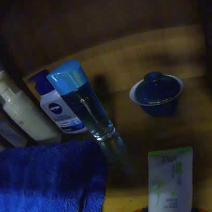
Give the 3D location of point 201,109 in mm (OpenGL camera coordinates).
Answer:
(145, -2, -238)

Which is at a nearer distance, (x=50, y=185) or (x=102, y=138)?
(x=50, y=185)

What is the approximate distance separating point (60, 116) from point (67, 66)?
0.311 ft

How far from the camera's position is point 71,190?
0.15 m

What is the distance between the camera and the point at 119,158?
230 millimetres

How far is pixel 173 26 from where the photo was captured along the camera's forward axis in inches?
9.73

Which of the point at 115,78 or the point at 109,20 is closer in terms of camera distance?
the point at 109,20

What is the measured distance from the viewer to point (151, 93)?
23.3cm

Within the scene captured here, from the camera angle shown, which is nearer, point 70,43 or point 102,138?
point 102,138

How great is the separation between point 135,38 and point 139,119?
160mm

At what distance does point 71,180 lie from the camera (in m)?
0.17

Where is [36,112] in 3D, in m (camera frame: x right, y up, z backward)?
(-0.119, -0.005, -0.273)

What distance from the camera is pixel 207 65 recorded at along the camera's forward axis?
0.884 ft

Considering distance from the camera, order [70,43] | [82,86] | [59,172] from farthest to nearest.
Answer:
[70,43] > [82,86] > [59,172]

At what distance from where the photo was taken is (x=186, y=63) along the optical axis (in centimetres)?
28.9

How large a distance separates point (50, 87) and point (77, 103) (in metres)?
0.06

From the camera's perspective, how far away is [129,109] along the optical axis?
1.002 feet

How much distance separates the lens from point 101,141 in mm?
268

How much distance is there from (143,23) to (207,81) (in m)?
0.17

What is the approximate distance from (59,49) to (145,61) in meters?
0.17

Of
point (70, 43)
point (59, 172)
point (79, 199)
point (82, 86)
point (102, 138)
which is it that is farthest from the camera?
point (70, 43)

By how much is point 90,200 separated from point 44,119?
17.4 cm

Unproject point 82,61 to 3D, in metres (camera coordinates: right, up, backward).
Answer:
(-0.051, 0.099, -0.326)
